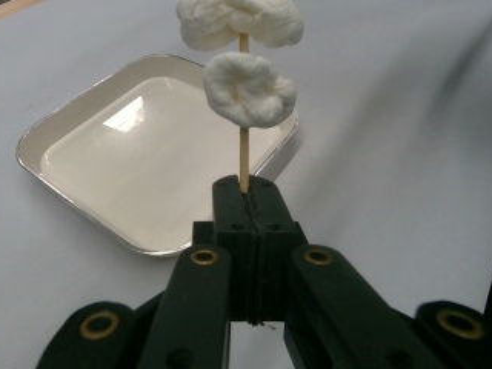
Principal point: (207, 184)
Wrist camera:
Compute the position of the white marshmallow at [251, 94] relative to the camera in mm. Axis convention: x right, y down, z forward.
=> 13, -27, 99
